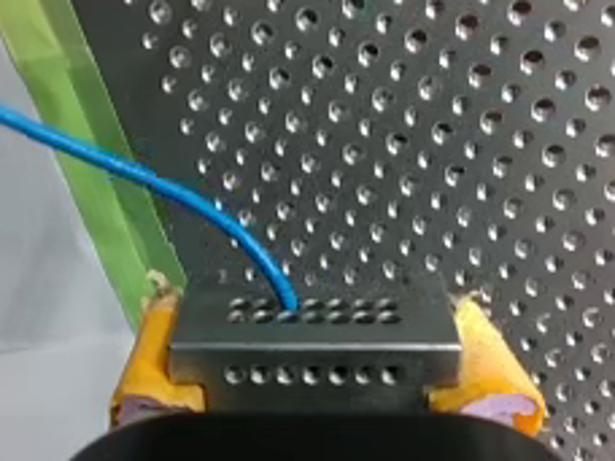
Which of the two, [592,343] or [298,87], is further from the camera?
[592,343]

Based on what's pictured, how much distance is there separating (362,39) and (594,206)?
11.7 centimetres

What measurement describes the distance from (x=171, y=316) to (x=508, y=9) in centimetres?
22.3

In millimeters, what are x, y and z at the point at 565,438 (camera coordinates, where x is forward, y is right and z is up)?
(400, 126, -101)

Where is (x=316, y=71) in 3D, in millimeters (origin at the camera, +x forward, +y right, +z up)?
(336, 4, 66)

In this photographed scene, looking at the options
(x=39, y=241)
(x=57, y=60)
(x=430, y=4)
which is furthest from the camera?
(x=39, y=241)

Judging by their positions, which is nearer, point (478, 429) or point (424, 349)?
point (478, 429)

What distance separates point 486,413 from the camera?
0.114 m

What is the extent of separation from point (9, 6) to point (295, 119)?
0.135 metres

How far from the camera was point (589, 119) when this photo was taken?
1.042 ft

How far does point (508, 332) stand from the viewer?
14.89 inches

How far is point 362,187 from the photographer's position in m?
0.357

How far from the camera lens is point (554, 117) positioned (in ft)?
1.053

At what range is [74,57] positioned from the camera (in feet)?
1.182

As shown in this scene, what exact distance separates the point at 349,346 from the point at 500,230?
0.841 feet

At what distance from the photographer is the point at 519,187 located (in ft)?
1.111

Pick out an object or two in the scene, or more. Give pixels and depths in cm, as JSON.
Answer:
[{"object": "grey connector", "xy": [314, 332], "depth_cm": 11.4}]

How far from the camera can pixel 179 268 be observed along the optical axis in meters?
0.407
